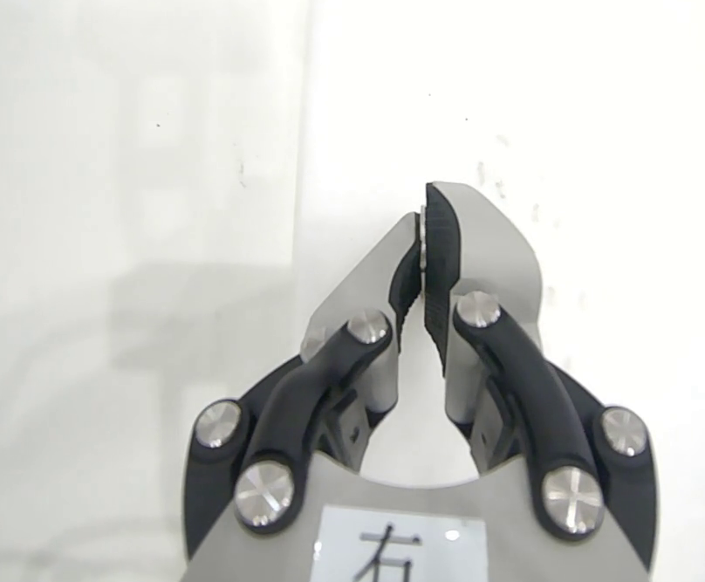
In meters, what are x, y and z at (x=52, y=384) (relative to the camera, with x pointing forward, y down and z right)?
(0.157, 0.031, -0.101)

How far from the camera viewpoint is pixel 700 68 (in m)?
0.178

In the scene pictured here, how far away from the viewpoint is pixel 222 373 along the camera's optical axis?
0.161 m

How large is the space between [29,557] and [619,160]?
27.6 cm

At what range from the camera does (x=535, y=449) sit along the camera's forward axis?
0.218 ft

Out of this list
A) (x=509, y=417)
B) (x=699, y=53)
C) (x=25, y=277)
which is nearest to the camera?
(x=509, y=417)

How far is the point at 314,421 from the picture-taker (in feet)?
0.252

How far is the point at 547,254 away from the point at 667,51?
128 mm

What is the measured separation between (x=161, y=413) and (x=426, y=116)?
148mm

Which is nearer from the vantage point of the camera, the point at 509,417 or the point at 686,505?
the point at 509,417

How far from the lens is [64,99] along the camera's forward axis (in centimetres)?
15.2

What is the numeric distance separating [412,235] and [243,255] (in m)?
0.072

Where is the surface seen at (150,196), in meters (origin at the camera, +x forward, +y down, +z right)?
(0.157, -0.035, -0.073)

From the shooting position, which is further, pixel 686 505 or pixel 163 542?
pixel 686 505

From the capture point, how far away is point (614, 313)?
0.579 ft

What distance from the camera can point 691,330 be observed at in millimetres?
183

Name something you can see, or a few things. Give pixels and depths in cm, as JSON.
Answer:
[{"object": "thin silvery metal key", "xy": [418, 234], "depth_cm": 11.6}]

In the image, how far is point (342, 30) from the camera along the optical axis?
15.8 centimetres
